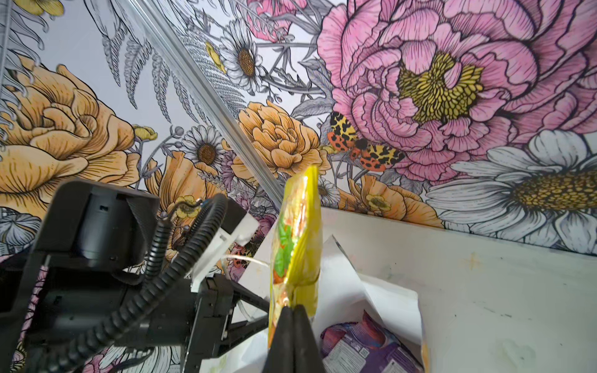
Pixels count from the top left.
camera range to the surface at column 471, row 266 - 391 millimeters
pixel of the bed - no bed in view
measured distance the surface at column 419, row 148 to the purple packet @ column 364, row 342 - 307 millimeters
